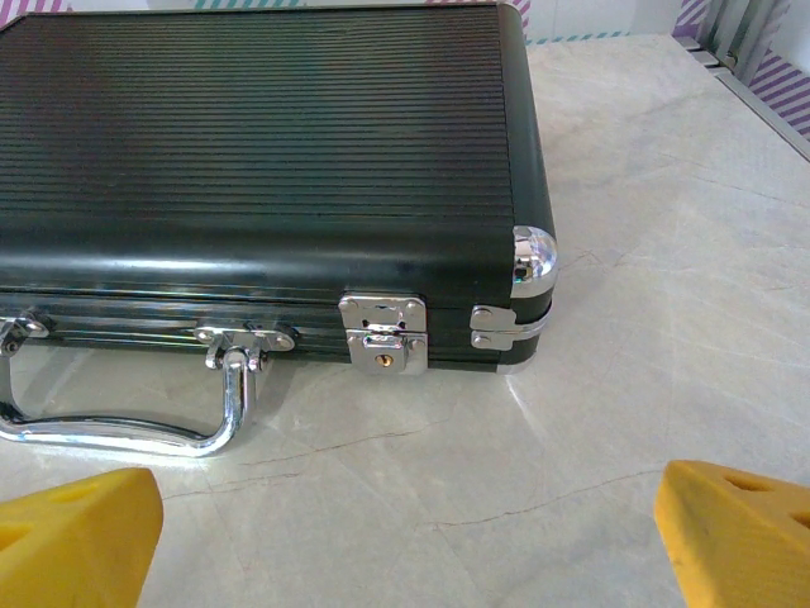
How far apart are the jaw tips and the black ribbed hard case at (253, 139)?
0.148 metres
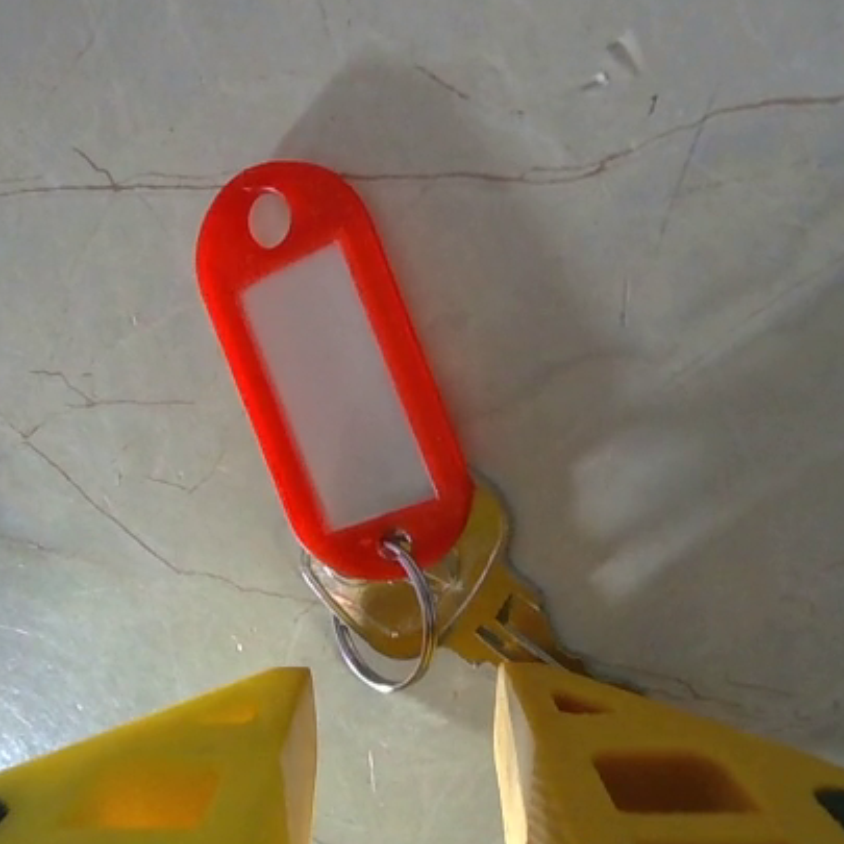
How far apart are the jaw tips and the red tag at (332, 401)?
0.036 metres
